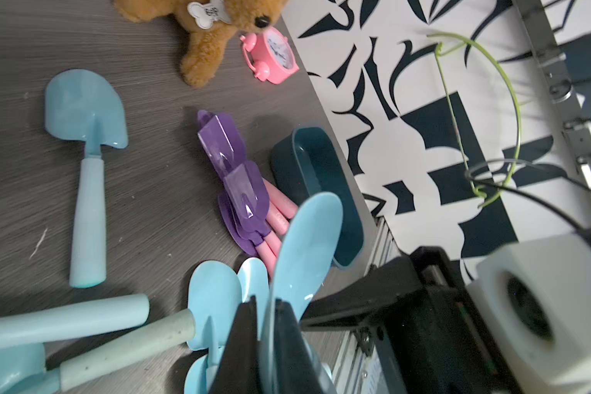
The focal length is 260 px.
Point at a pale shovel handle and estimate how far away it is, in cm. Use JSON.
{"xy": [166, 332], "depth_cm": 22.6}
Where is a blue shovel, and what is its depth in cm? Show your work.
Position in the image: (84, 110)
Endpoints: (77, 69), (106, 258)
Size in pixels = sqrt((106 - 77)**2 + (258 - 69)**2) = 191 px
Physical size ~ 17.8 cm
Depth = focal length * physical size / size in pixels = 260 * 17.8 / 191 = 24.2 cm
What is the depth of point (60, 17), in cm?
27.6
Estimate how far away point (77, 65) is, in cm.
27.4
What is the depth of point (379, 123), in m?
0.763
